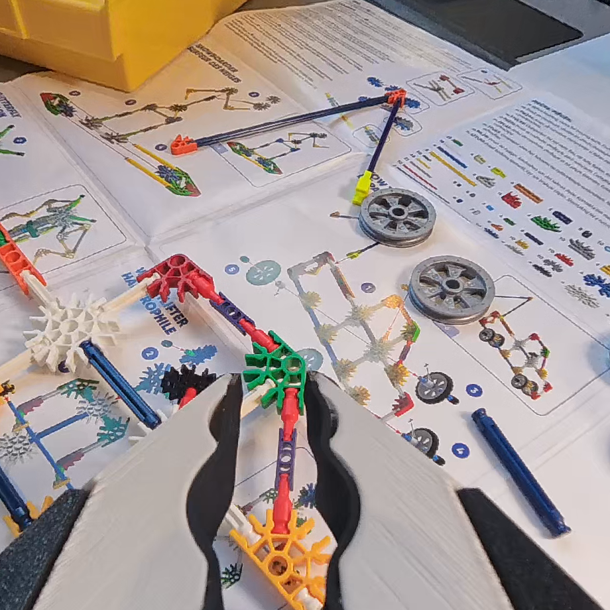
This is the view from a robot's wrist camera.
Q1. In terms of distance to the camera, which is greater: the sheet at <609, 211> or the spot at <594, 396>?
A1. sheet at <609, 211>

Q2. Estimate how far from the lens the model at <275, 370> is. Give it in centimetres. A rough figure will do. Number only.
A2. 20

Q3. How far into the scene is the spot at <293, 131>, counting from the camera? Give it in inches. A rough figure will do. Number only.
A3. 14

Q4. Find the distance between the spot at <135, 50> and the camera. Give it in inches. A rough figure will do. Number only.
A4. 14

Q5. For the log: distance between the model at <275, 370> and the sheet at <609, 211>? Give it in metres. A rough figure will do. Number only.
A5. 0.22

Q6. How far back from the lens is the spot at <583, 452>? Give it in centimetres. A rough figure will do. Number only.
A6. 20

